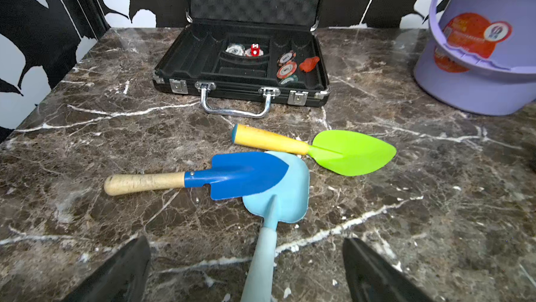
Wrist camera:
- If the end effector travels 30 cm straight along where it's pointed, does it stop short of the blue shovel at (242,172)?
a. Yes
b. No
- b. No
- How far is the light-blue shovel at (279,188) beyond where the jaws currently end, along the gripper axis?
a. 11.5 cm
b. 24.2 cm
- a. 11.5 cm
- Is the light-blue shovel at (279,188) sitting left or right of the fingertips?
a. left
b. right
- b. right
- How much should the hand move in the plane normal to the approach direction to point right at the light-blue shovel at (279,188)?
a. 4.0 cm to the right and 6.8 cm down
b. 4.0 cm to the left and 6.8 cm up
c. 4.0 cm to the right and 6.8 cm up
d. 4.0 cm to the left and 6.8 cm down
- a. 4.0 cm to the right and 6.8 cm down
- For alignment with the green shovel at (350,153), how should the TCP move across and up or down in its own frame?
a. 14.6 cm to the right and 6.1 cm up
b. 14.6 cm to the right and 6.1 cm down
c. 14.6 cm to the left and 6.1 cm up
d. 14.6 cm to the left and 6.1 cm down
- b. 14.6 cm to the right and 6.1 cm down
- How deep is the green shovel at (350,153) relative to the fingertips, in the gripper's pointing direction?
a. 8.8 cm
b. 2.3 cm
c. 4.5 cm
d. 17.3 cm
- d. 17.3 cm
